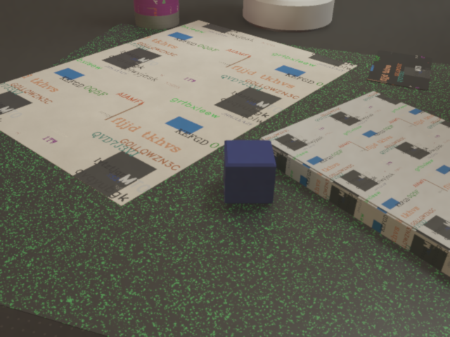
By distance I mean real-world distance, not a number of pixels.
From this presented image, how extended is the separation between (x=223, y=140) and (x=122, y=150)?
0.234 feet

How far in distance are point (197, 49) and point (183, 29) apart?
0.222ft

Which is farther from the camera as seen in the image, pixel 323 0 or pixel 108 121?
pixel 323 0

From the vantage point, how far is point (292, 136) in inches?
13.02

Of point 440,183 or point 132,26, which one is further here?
point 132,26

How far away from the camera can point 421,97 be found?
1.388 feet

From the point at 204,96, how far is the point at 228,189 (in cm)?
15.0

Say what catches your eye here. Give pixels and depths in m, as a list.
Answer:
- card [401,70]: 0.470 m

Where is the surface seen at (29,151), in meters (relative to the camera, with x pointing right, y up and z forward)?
(-0.134, 0.012, 0.336)

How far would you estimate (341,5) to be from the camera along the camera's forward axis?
0.663 m

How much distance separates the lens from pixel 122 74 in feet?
1.470

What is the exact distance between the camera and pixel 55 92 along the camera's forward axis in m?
0.414

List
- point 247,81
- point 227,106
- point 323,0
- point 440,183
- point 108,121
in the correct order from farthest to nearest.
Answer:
point 323,0 > point 247,81 > point 227,106 > point 108,121 > point 440,183

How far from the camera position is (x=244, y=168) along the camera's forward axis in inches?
10.89

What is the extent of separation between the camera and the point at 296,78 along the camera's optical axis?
1.473 ft

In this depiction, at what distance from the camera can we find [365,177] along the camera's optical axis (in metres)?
0.292

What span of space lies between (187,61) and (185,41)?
5.7 cm

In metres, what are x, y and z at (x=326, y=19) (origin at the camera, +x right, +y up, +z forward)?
(0.118, 0.173, 0.569)
